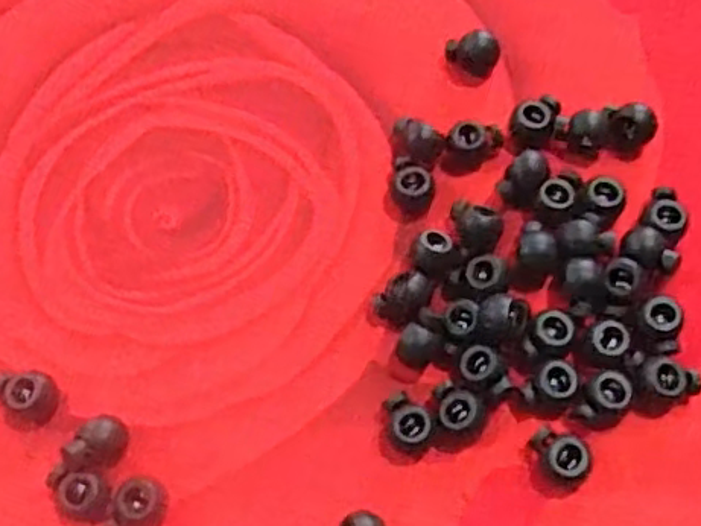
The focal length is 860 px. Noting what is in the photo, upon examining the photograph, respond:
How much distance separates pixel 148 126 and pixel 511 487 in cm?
17.8

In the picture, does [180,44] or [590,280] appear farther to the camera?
[180,44]

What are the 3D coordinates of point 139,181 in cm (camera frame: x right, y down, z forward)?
(-7.5, -2.9, 30.6)

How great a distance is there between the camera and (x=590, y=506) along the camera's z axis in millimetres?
255

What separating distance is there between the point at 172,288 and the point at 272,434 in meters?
0.061

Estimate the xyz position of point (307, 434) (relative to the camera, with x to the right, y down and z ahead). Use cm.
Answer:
(-1.4, 5.5, 27.5)

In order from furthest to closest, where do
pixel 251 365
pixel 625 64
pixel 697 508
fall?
pixel 625 64
pixel 251 365
pixel 697 508

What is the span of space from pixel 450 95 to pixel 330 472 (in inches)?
5.58

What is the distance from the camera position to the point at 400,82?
12.51 inches

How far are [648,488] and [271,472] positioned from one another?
0.381ft

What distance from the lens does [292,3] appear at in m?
0.332

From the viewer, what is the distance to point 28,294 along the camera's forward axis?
0.291 m

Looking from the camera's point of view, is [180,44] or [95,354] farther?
[180,44]

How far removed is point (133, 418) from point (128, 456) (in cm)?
1.2

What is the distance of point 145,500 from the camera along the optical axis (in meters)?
0.258

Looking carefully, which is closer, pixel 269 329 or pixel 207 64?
pixel 269 329

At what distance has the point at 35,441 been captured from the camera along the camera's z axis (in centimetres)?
27.2

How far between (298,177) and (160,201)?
0.161 ft

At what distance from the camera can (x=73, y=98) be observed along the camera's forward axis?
317 mm

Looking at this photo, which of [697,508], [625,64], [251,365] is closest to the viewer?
[697,508]

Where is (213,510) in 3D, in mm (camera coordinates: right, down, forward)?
(-42, 76, 266)

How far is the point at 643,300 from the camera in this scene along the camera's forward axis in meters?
0.269

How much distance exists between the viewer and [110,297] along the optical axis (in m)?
0.291
